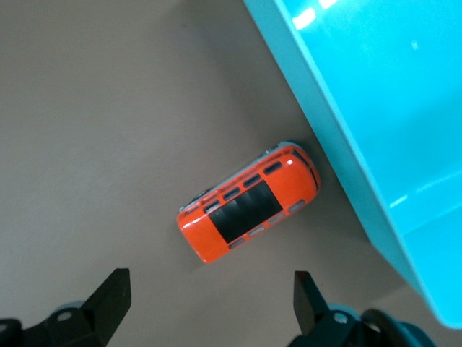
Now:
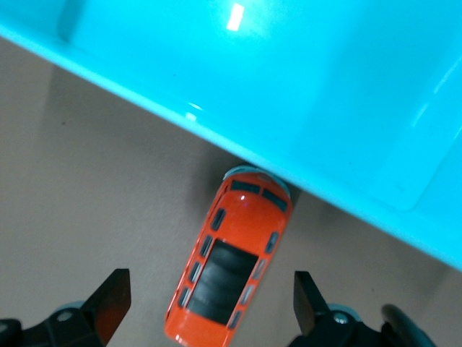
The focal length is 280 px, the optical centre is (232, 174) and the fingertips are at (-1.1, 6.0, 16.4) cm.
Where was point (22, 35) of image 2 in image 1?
out of view
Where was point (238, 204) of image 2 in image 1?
[292, 166]
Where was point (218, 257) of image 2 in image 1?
[256, 193]
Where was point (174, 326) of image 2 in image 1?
[189, 220]
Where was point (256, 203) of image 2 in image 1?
[304, 173]
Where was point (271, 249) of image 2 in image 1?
[292, 210]
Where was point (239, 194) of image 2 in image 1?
[295, 160]
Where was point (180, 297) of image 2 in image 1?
[207, 205]
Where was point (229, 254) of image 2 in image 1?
[265, 196]
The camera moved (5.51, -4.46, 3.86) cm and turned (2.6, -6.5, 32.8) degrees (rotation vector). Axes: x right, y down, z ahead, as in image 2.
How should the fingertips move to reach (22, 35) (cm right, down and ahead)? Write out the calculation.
In image 1: out of view, so can't triangulate
Depth by eye ≈ 15.8 cm
Right of the camera ≈ -12.0 cm
Down from the camera ≈ -7.9 cm
Offset = (right, down, depth) - fingertips = (-12.0, -7.9, 15.8) - (-1.1, 6.0, 16.4) = (-10.9, -13.9, -0.6) cm
Between the fingers? no
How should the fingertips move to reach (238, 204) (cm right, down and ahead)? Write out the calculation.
In image 1: (292, 166)
Lens distortion: small
With the camera's turn undone = (292, 166) rotated by (-2.6, 6.5, -32.8) degrees = (313, 137)
Shift in x = 313 - 238 = 75 px
Pixels from centre = 313 - 232 = 81 px
Depth = (focal length × move right - pixels from centre × move ahead) / shift = (280 × 5.51 - 81 × 3.86) / 75 = (1542.8 - 312.66) / 75 = 1230.14 / 75 = 16.4 cm
Right of the camera = (x - centre x) × depth / focal length = (238 - 232) × 16.4 / 280 = 0.4 cm
Down from the camera = (y - centre y) × depth / focal length = (204 - 174) × 16.4 / 280 = 1.8 cm
Offset = (right, down, depth) - fingertips = (0.4, 1.8, 16.4) - (-1.1, 6.0, 16.4) = (1.5, -4.2, 0.0) cm
Between the fingers? no
